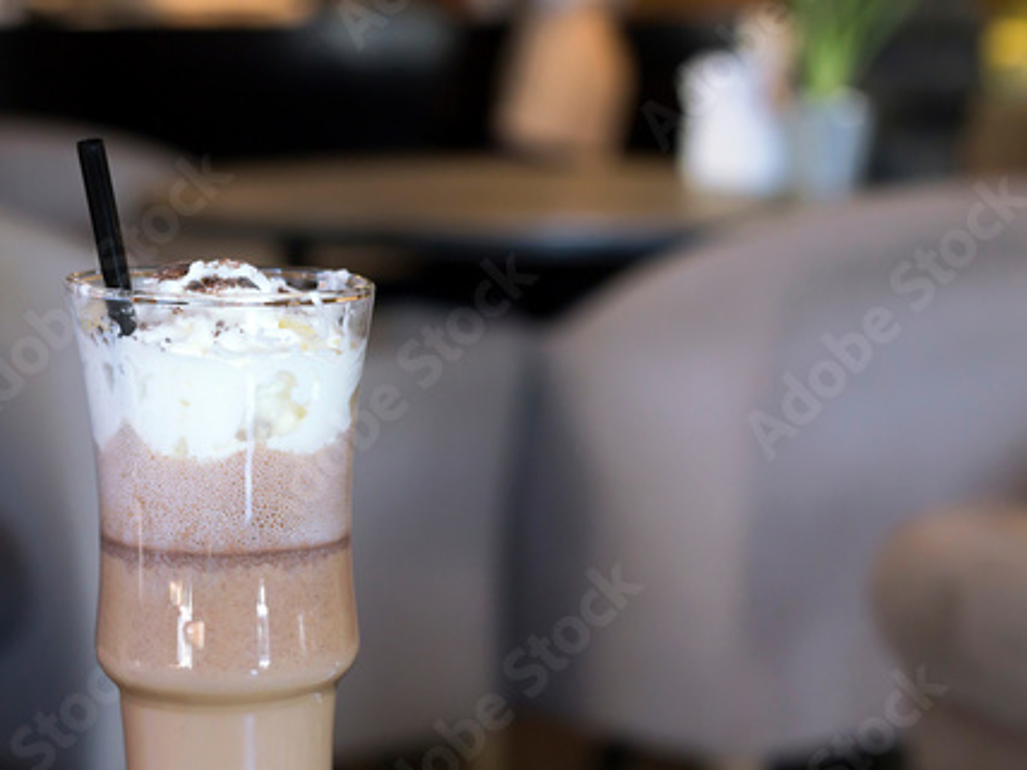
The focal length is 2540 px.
Operator: How long is it, the whipped cream topping?
Robot: My estimate is 7.3 centimetres.
Operator: longest dimension the glass rim
Robot: 8.1 centimetres, roughly.
Operator: How big is the small vase at x=831, y=145 along its longest side?
Robot: Around 9.1 centimetres, longest side.
Operator: Any idea how wide the black straw is?
Robot: I'd put it at 0.7 centimetres.
Operator: Depth estimate for the layered coffee drink at x=224, y=516, please.
Robot: Looks like 67.6 centimetres.
Operator: How far from the camera would you say the black straw is?
Robot: 66.3 centimetres.
